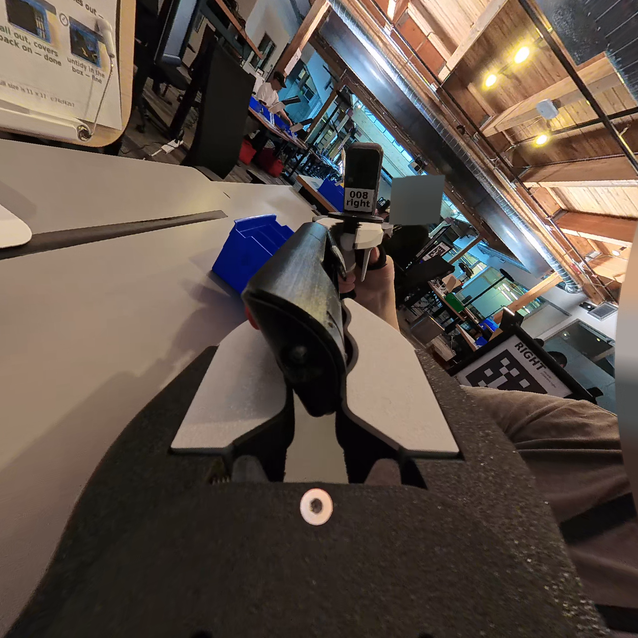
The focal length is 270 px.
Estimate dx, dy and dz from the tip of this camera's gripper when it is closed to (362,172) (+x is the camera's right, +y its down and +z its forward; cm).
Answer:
(5.6, -17.8, 19.5)

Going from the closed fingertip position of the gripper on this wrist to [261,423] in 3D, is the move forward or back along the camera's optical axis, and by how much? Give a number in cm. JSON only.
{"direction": "back", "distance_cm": 7.6}

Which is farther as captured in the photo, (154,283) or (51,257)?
(154,283)

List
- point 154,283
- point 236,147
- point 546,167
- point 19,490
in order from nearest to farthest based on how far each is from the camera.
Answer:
point 19,490, point 154,283, point 236,147, point 546,167

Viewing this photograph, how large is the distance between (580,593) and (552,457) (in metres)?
0.442

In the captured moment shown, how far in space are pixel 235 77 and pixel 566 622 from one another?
1.631 m

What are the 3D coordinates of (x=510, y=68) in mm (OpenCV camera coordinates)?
(2696, -3517, 3760)

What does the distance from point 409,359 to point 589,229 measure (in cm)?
666.6

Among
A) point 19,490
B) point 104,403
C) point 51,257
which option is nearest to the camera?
point 19,490

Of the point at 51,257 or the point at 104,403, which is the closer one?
the point at 104,403

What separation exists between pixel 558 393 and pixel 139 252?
3.248 ft

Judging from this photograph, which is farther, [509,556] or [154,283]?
[154,283]

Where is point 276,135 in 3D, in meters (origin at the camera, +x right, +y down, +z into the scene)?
(-0.668, -2.912, 4.253)

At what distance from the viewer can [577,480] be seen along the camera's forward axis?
0.334m

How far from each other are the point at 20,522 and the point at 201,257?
1.301 feet

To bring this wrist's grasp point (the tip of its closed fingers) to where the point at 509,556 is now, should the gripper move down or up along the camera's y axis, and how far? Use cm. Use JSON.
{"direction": "down", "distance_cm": 4.7}

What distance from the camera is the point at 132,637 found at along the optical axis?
36 mm

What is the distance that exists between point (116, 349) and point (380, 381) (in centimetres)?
29.1

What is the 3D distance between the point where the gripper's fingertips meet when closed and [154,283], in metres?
0.314

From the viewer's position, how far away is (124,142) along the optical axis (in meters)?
2.080

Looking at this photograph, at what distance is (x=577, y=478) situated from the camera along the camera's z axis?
33.4 cm

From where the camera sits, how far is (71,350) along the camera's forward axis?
0.240m

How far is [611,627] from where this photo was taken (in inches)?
9.40

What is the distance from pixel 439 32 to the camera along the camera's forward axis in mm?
4353

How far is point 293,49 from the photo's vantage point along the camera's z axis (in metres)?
4.958

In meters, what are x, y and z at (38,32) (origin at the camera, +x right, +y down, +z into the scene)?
(-0.196, -0.201, 0.187)

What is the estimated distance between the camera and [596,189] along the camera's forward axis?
424.5cm
